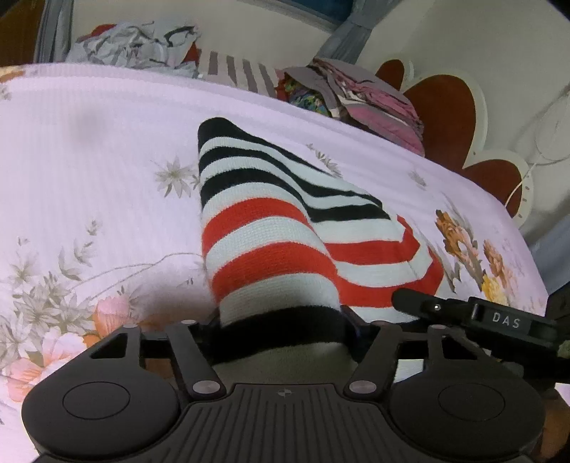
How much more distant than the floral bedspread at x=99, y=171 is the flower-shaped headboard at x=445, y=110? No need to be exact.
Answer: 89 cm.
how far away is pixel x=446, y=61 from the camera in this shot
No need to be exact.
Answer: 106 cm.
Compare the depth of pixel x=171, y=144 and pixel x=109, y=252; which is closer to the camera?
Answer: Pixel x=109, y=252.
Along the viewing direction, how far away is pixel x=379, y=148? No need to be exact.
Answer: 44 cm.
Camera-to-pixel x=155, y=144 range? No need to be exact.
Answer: 22 cm.
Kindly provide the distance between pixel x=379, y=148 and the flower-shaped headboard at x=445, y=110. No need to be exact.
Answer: 106 cm.
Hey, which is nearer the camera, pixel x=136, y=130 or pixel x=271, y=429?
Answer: Pixel x=271, y=429.
